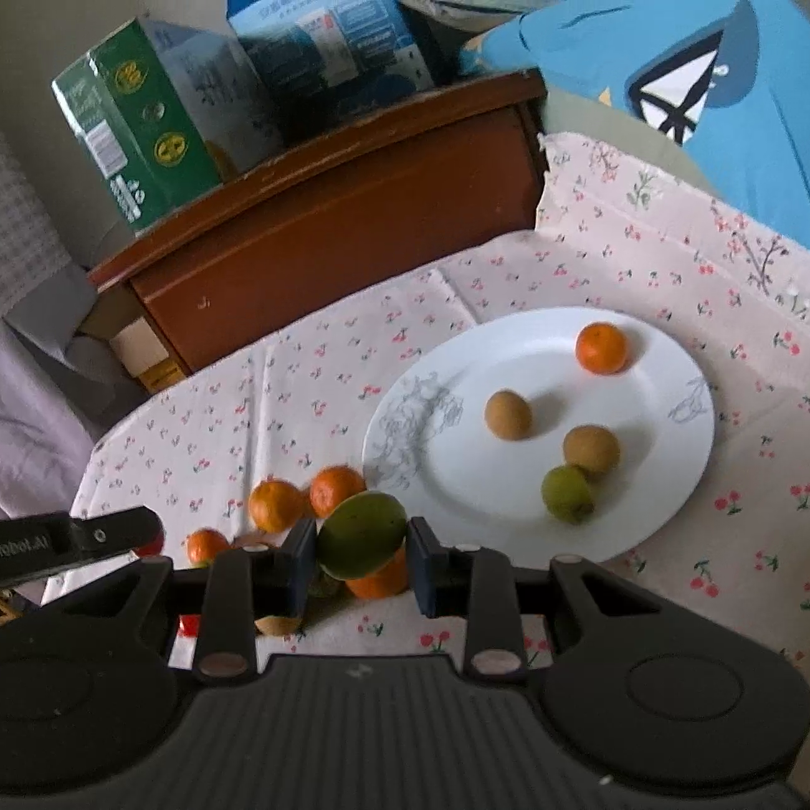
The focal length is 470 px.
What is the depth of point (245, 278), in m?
0.453
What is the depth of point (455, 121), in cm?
35.5
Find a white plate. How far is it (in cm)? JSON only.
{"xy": [432, 453], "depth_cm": 27.4}
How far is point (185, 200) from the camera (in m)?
0.386
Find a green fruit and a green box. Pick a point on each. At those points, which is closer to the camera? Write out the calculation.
Green fruit: at (359, 538), depth: about 13.4 cm
Green box: at (169, 108), depth: about 32.6 cm
Comparison: 13.4 < 32.6
Answer: green fruit
